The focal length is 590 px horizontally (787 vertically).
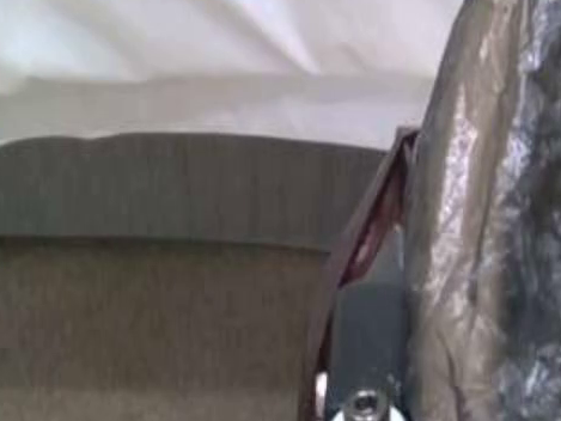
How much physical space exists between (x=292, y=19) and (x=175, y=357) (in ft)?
1.14

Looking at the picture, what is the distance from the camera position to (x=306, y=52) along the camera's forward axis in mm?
260

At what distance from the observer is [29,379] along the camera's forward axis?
0.54m

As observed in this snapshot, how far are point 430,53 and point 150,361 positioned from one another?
378 mm

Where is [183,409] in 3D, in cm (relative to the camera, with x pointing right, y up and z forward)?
(-8.1, -12.9, 51.3)

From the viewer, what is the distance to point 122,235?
1.996 feet

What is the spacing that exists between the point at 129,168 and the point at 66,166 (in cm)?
5.5

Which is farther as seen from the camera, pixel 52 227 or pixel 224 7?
pixel 52 227

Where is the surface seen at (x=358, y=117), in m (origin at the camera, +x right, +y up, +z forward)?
(0.038, 0.033, 0.279)

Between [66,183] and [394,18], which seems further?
[66,183]

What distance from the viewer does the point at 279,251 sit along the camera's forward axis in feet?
2.00

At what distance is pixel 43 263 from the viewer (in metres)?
0.61

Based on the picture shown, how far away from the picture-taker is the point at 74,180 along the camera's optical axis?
1.875 feet

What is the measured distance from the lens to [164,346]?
0.55 metres

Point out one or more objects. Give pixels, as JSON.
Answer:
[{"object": "liner", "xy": [497, 292]}]

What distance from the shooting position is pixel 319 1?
24.7cm

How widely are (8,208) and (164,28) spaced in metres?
0.39
